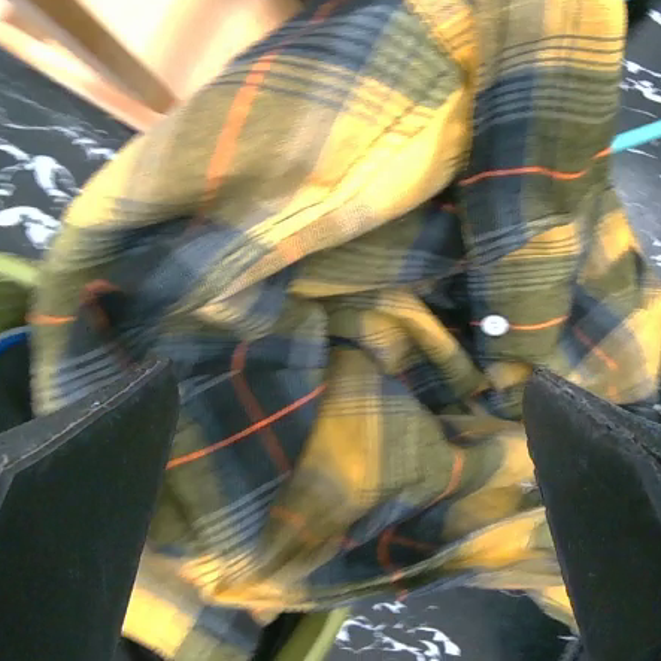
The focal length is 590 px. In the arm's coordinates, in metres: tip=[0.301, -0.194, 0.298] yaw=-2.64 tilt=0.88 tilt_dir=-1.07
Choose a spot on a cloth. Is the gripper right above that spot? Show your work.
Cloth: at (357, 467)
Spot straight below the gripper: (353, 345)
Offset right in the image ≈ 0.003 m
Offset up in the image ≈ -0.051 m
Image right, in the arm's axes = (cos(yaw), sin(yaw)) = (cos(-2.64), sin(-2.64)) = (-0.877, -0.481)
Image up, in the arm's axes = (-sin(yaw), cos(yaw)) = (0.481, -0.877)
Move = offset right × image right + offset up × image up = 0.003 × (-0.877, -0.481) + (-0.051) × (0.481, -0.877) = (-0.027, 0.043) m
Goal = tip + move = (0.301, -0.194) + (-0.027, 0.043) = (0.274, -0.151) m
Distance to move = √((-0.027)² + 0.043²) = 0.051 m
Lined up (within 0.02 m)? 0.051 ≥ 0.02, so no
